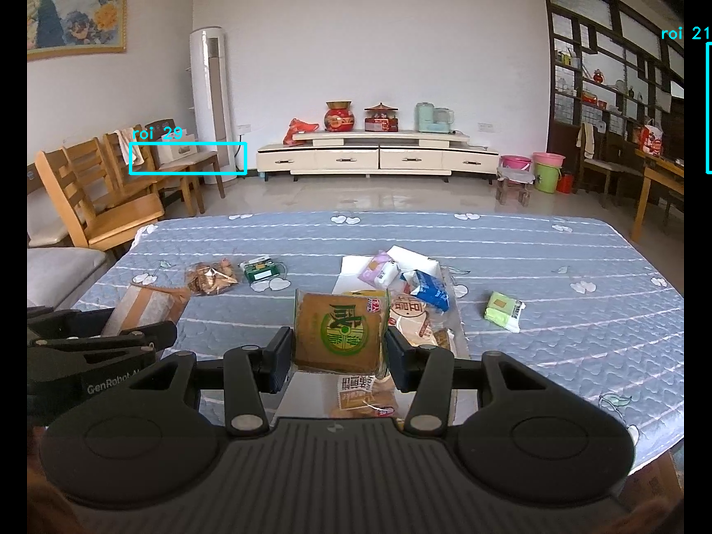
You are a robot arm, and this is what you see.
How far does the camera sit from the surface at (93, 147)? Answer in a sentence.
It's roughly 1.348 metres from the lens.
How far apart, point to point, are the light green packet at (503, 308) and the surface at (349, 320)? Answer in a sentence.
They're about 0.344 metres apart.
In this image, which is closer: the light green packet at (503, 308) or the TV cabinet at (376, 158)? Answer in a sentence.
It's the light green packet.
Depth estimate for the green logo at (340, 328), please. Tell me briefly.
Around 0.126 metres.
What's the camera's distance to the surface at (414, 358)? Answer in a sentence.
That's 0.098 metres.
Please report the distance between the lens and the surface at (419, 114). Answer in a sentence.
I'd estimate 2.520 metres.
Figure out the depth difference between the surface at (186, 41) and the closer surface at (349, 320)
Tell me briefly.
About 1.962 metres.
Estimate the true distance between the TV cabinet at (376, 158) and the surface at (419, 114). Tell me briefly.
approx 0.599 metres
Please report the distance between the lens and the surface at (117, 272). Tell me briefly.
Estimated at 0.546 metres.
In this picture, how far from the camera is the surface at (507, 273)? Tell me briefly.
Roughly 0.497 metres.
